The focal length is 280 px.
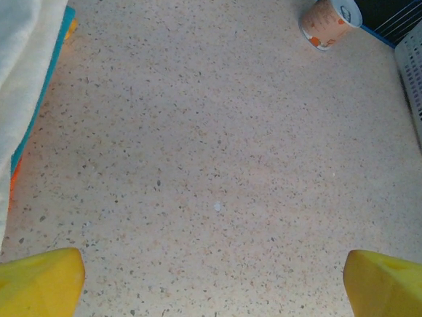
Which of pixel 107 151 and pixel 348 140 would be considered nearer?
pixel 107 151

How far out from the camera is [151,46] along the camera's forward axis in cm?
30.2

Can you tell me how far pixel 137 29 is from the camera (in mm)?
301

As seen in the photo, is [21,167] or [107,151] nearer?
[21,167]

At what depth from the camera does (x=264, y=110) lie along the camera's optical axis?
35.9 cm

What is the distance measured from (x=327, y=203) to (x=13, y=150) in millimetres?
335

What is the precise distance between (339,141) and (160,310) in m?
0.339

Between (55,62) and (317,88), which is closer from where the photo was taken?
(55,62)

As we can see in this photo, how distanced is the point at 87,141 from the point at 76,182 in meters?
0.036

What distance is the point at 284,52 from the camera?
0.423 meters

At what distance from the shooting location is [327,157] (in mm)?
392

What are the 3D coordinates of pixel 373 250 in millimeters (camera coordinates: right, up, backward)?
(218, -123, -377)

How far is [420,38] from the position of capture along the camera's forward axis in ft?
1.850

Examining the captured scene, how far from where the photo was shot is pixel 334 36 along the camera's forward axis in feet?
1.466

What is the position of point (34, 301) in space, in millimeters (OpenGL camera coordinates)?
(-44, -36, -69)

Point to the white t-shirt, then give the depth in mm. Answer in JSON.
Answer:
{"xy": [5, 96], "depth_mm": 157}

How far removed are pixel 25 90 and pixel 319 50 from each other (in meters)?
0.450

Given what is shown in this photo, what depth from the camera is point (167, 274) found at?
234 mm
